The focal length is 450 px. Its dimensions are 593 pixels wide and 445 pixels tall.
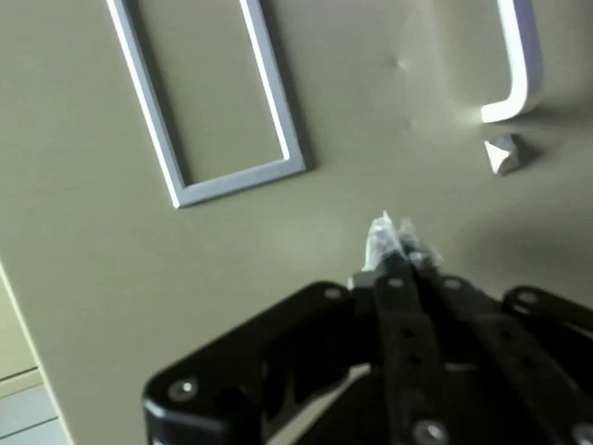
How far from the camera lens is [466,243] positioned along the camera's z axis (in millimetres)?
207

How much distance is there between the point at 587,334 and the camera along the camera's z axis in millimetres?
103

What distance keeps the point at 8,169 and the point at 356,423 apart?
0.17m

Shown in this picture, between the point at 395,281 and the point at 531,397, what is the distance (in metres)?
0.05

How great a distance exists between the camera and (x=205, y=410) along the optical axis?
8.4cm

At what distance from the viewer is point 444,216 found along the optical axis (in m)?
0.20

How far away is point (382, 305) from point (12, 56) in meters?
0.17

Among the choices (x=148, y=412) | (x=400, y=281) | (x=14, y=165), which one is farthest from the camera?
(x=14, y=165)

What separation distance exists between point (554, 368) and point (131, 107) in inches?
6.72

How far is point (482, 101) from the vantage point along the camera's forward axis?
0.663 feet

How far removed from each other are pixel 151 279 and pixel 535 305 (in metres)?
0.15

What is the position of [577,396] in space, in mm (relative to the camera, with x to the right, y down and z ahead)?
(47, 29, 74)

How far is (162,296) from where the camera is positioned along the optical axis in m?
0.20

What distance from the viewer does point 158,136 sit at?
18.6 centimetres

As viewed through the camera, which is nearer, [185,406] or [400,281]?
[185,406]

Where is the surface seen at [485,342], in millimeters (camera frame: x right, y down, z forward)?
(39, 25, 93)

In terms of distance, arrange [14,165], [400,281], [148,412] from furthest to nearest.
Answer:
[14,165] > [400,281] > [148,412]

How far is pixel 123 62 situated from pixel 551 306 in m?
0.17

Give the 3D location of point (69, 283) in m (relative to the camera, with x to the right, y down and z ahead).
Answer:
(-0.093, 0.025, 0.188)

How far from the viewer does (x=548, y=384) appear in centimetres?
7.9

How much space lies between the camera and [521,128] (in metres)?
0.20
